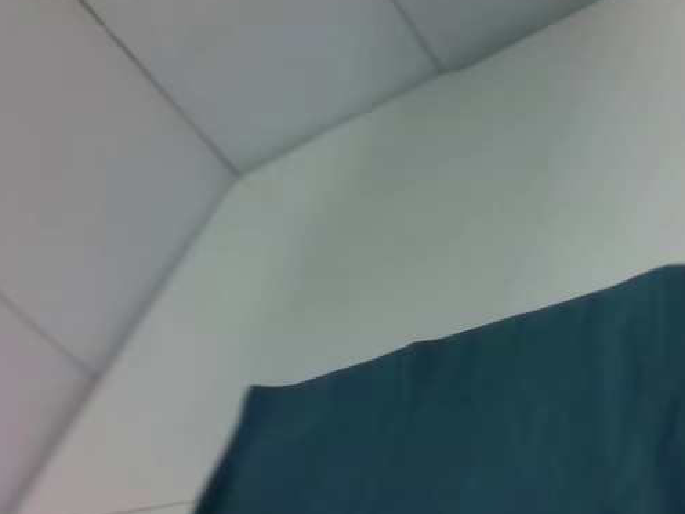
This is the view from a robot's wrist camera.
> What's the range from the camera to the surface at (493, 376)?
The surface at (493, 376) sits about 52.2 centimetres away.
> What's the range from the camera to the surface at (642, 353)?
The surface at (642, 353) sits about 45.3 centimetres away.
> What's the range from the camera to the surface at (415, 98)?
The surface at (415, 98) sits about 99.9 centimetres away.
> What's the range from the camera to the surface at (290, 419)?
The surface at (290, 419) sits about 63.7 centimetres away.
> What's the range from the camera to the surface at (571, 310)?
The surface at (571, 310) sits about 52.0 centimetres away.
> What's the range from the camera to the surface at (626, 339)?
The surface at (626, 339) sits about 46.9 centimetres away.
